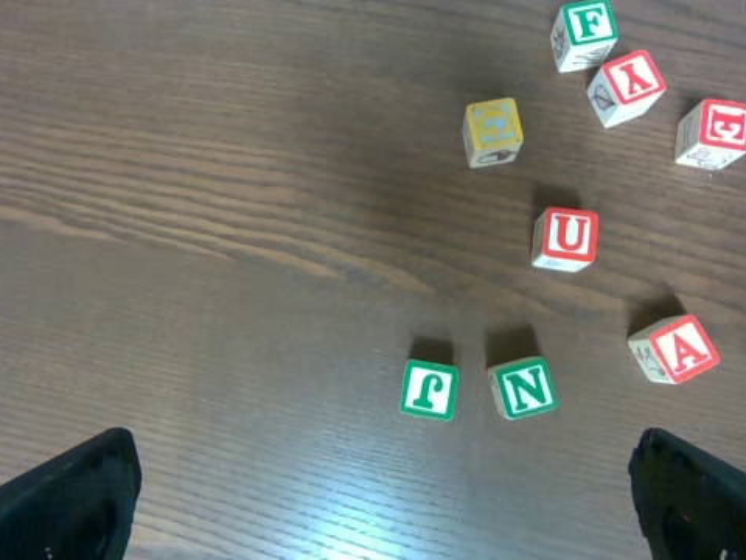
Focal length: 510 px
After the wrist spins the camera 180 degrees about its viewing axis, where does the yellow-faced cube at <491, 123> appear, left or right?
Left
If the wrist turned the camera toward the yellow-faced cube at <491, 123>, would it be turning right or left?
Right
